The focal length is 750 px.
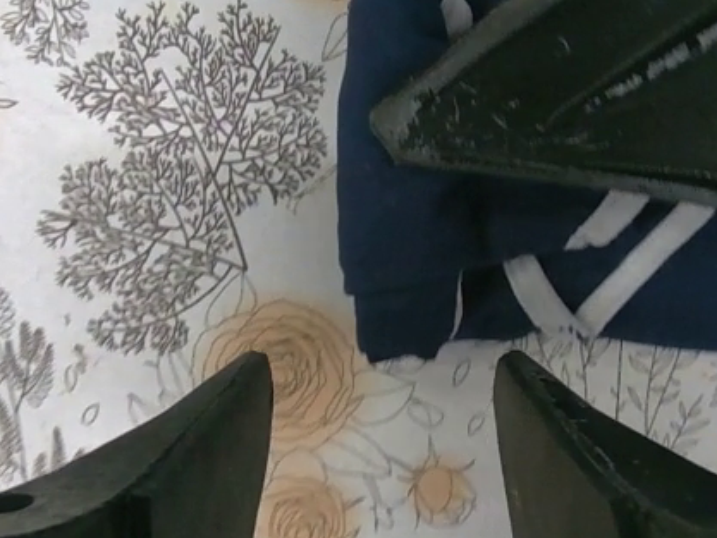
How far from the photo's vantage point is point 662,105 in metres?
0.14

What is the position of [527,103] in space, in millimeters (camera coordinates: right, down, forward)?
(33, -32, 143)

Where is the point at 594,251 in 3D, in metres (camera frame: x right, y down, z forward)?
(0.059, -0.004, 0.183)

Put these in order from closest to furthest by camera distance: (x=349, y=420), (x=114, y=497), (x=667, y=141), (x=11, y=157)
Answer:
(x=114, y=497) → (x=667, y=141) → (x=11, y=157) → (x=349, y=420)

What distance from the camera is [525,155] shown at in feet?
0.49

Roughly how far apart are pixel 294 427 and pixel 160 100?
0.09 meters

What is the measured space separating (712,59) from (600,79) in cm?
1.9

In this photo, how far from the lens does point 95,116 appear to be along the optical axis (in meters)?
0.17

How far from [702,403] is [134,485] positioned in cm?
17.5

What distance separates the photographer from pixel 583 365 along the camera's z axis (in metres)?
0.20

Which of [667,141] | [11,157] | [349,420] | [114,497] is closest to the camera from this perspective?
[114,497]

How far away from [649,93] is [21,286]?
0.467 feet

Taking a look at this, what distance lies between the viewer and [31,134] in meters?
0.17

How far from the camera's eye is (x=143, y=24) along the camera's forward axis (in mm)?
168

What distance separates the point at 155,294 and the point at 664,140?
118 mm

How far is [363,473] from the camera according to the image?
0.20 meters

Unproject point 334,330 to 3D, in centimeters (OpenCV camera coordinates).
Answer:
(-0.6, 1.6, 18.8)

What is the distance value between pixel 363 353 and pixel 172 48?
82 millimetres

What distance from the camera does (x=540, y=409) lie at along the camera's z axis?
0.11 metres

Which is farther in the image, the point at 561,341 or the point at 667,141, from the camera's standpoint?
the point at 561,341

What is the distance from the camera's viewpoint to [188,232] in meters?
0.18

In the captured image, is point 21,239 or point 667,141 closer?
point 667,141

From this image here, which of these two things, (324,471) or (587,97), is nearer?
(587,97)
